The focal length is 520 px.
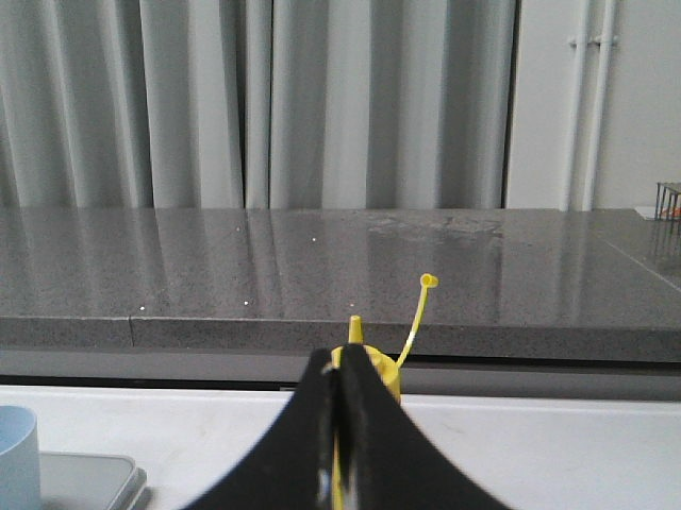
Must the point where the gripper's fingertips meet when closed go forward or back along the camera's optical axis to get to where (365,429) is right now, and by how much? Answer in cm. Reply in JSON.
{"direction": "back", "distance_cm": 3.6}

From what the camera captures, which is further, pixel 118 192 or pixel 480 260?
pixel 118 192

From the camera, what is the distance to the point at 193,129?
1232 millimetres

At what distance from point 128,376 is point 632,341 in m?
0.617

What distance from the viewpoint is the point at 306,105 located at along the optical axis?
121.4 centimetres

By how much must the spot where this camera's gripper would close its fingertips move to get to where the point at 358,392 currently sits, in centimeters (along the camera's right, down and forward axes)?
(0.1, -0.6, -2.6)

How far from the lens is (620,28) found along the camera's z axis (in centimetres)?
107.7

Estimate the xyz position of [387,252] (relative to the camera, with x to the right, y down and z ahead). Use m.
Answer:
(0.088, 0.017, 0.902)

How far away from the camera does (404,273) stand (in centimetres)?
79.3

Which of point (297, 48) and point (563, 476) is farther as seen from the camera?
point (297, 48)

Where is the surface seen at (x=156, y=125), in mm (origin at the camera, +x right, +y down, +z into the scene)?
(-413, -268, 1208)

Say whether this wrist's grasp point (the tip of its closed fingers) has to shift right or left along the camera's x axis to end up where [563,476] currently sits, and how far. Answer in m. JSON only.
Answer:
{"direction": "right", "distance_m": 0.215}

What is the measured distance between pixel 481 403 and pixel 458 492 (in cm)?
61.0

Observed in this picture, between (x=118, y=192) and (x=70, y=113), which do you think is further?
(x=118, y=192)

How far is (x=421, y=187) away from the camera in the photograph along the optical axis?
1233 mm

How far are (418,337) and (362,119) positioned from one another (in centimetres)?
67.4

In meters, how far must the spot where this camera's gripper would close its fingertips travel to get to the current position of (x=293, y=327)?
0.528

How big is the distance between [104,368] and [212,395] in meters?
0.152

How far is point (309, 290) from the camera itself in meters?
0.730

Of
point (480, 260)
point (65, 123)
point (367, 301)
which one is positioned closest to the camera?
point (367, 301)

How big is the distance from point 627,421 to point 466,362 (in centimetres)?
18.2

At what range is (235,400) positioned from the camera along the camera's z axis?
0.644 meters

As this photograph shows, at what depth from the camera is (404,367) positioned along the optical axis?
2.147 ft

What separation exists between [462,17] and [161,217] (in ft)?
2.559

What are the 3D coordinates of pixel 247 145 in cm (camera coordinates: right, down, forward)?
(-20.8, -22.7, 121.7)

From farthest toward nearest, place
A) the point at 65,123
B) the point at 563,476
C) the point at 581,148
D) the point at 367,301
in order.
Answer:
the point at 65,123, the point at 581,148, the point at 367,301, the point at 563,476

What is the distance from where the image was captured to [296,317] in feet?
2.113
